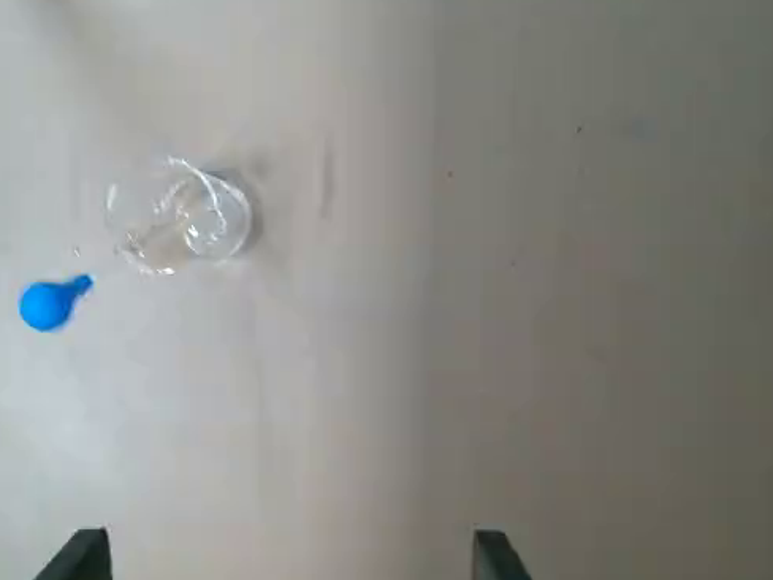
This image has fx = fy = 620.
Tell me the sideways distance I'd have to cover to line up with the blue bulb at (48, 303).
Left 7.0 inches

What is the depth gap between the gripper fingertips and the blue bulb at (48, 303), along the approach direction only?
10.0 inches

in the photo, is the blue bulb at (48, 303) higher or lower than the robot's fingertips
Higher

